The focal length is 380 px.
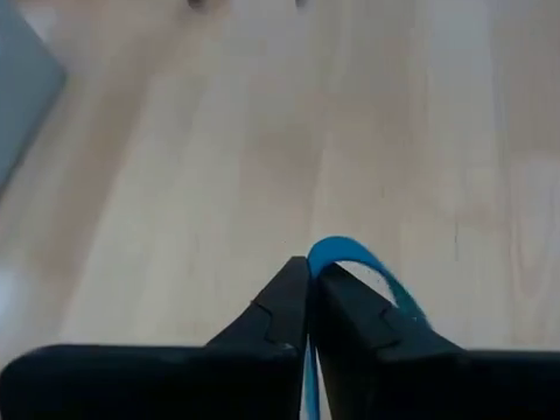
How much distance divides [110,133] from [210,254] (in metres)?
0.131

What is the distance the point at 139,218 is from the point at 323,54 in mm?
161

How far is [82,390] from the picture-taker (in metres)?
0.034

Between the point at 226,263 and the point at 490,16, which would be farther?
the point at 490,16

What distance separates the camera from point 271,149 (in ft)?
0.756

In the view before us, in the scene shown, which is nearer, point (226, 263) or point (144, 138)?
point (226, 263)

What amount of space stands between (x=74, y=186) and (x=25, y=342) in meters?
0.103

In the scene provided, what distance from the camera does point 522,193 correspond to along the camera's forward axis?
18.5 centimetres

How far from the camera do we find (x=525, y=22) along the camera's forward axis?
0.227 meters

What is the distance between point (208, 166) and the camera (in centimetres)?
23.6

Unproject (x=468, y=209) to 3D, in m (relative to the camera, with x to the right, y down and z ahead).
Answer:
(0.093, 0.000, 0.188)

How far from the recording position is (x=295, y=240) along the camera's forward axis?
0.202m

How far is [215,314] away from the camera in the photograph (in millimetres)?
194

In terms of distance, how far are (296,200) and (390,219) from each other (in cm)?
5.1

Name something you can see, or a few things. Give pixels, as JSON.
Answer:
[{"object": "blue rubber band", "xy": [335, 249]}]

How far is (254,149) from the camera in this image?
233 millimetres

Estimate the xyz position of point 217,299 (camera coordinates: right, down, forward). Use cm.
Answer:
(-3.3, 4.7, 19.8)

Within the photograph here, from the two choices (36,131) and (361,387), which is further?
(36,131)
